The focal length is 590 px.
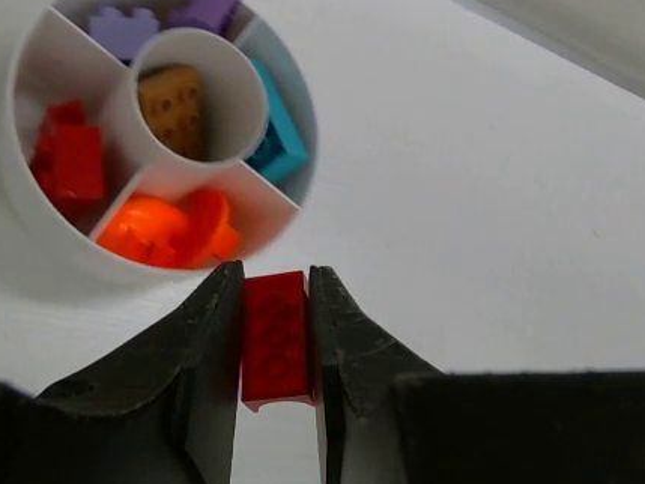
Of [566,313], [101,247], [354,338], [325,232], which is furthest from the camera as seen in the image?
[566,313]

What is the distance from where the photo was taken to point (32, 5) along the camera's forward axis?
32.8cm

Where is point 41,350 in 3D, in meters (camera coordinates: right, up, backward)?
(-0.149, -0.058, -0.306)

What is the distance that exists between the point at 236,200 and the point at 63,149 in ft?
0.291

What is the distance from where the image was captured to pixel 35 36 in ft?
0.795

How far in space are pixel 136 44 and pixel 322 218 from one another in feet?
0.620

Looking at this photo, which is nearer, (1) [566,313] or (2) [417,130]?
(2) [417,130]

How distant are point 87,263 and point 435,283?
10.81 inches

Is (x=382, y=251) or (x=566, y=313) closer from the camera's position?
(x=382, y=251)

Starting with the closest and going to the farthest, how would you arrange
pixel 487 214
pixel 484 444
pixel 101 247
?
pixel 484 444, pixel 101 247, pixel 487 214

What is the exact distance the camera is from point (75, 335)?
1.039 ft

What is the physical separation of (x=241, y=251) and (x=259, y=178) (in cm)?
3.7

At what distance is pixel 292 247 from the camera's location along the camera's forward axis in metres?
0.400

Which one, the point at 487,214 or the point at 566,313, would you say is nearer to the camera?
the point at 487,214

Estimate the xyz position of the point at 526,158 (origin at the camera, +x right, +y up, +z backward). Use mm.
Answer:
(191, 78, -554)

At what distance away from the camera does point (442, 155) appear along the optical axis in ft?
1.615

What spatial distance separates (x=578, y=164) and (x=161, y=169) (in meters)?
0.480

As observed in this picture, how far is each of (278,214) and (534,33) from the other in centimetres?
43.5

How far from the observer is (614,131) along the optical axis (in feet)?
2.117

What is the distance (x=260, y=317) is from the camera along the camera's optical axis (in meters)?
0.124

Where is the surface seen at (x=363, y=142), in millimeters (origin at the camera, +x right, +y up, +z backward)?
(31, 77, -448)

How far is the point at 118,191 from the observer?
0.258m

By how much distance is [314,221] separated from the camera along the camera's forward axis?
413 millimetres
